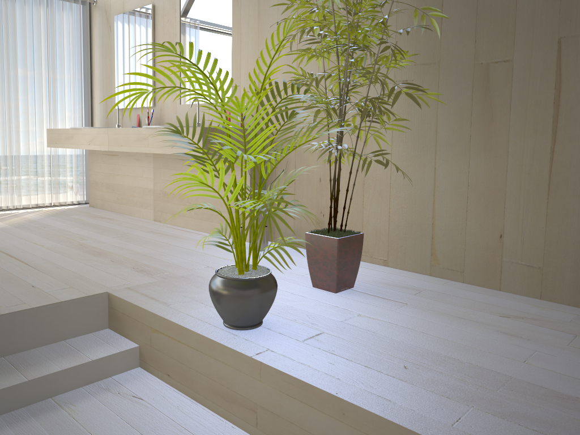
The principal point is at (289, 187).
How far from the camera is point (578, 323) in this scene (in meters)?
1.99

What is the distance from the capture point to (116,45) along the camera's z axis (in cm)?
474

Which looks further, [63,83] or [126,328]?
[63,83]

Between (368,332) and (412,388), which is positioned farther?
(368,332)

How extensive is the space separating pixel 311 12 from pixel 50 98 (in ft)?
11.6

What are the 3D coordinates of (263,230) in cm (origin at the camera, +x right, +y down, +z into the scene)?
(-10, 16, 192)

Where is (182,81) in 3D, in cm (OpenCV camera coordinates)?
(-39, -38, 180)

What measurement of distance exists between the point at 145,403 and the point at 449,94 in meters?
1.96

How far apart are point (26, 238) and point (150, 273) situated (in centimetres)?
139

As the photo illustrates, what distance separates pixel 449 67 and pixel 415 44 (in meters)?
0.24

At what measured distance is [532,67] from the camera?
226cm

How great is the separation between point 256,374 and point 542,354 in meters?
0.96

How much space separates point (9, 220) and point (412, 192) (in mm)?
3360

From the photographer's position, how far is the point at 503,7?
2.33 m

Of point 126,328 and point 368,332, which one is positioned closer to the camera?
point 368,332

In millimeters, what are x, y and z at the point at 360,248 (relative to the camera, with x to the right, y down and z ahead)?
(336, 291, 2391)

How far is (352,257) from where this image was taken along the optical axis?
2.35 m

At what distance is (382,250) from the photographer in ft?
9.37

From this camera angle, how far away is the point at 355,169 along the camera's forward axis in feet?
9.70

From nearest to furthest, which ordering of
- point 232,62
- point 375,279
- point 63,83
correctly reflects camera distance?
point 375,279, point 232,62, point 63,83

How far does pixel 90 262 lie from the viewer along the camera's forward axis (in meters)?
2.81

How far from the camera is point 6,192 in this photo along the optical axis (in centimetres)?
457

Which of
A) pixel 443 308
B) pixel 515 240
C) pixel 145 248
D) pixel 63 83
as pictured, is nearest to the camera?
pixel 443 308
